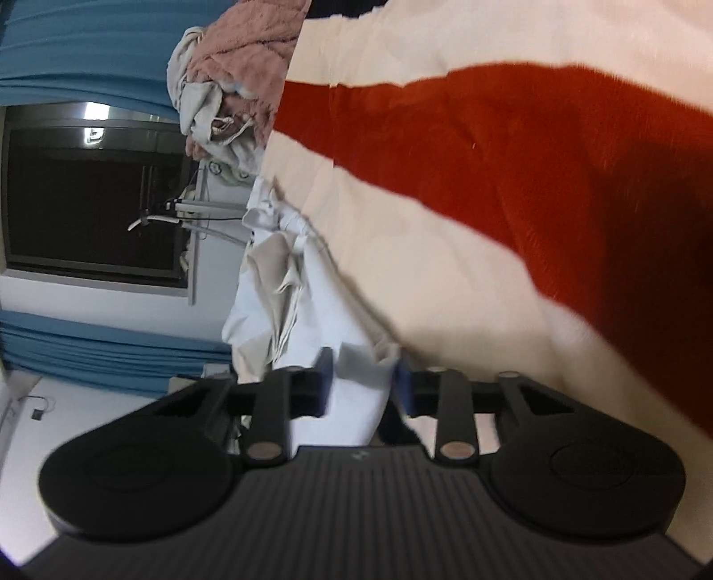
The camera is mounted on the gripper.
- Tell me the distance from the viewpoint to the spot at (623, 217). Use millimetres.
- 79 millimetres
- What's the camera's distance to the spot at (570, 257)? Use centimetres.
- 9.7 centimetres
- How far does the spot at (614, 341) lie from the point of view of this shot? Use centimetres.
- 8.0 centimetres
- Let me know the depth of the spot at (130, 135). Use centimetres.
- 134.4 centimetres
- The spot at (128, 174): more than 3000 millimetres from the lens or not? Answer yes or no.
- no
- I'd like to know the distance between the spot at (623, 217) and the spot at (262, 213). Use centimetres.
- 33.8 centimetres
